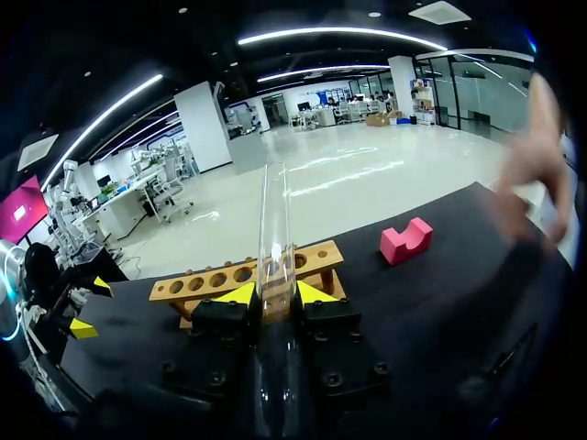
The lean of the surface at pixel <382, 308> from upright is 90 degrees.
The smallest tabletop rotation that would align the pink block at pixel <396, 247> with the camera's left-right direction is 10 degrees.
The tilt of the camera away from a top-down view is 57 degrees.
